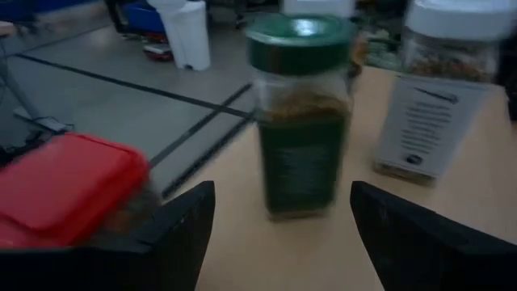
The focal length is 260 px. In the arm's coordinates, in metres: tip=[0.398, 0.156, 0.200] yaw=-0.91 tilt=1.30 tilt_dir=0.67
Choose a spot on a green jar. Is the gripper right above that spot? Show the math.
Green jar: at (300, 113)
Where the gripper would land: (284, 263)
Offset right in the image ≈ 0.008 m
Offset up in the image ≈ 0.022 m
Image right, in the arm's axes = (cos(yaw), sin(yaw)) = (cos(-0.91), sin(-0.91)) = (0.614, -0.790)
Image up, in the arm's axes = (-sin(yaw), cos(yaw)) = (0.790, 0.614)
Move = offset right × image right + offset up × image up = 0.008 × (0.614, -0.790) + 0.022 × (0.790, 0.614) = (0.022, 0.007) m
New position = tip + move = (0.398, 0.156) + (0.022, 0.007) = (0.420, 0.163) m
Distance to move = √(0.022² + 0.007²) = 0.023 m
Lined up (within 0.02 m)? 0.023 ≥ 0.02, so no
